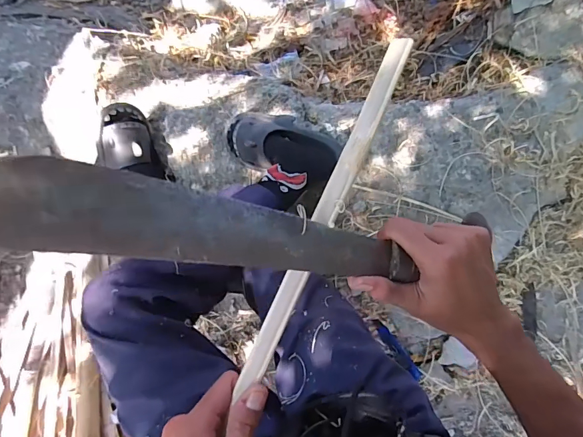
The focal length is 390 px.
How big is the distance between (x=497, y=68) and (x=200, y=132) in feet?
2.73

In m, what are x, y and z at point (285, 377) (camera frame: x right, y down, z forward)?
(-0.008, 0.256, 0.632)

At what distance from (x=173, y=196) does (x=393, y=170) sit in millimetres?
769

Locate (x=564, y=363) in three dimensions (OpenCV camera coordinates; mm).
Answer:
(611, 324, 825)

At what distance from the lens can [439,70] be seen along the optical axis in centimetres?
114.3

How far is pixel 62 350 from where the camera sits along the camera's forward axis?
937 mm

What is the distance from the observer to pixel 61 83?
3.674ft

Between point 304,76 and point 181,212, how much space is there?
41.47 inches

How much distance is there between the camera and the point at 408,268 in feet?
1.03

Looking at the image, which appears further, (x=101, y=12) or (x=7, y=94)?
(x=101, y=12)

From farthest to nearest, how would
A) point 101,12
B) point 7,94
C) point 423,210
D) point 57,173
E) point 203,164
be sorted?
point 101,12
point 7,94
point 203,164
point 423,210
point 57,173

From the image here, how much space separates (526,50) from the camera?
1048 mm

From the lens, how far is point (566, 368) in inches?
32.31

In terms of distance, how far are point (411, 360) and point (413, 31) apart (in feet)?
3.41

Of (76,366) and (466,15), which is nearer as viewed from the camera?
(76,366)

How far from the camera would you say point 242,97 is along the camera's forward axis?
1057 millimetres

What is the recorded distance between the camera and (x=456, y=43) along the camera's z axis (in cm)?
114.7

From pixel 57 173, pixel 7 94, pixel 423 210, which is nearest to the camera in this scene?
pixel 57 173

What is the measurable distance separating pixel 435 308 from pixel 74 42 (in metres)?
1.27

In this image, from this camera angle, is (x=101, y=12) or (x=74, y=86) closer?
(x=74, y=86)

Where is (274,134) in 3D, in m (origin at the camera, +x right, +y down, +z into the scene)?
(-0.036, -0.190, 0.896)

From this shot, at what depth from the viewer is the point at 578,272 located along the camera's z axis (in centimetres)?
86.9

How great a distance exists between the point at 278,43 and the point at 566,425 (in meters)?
1.27
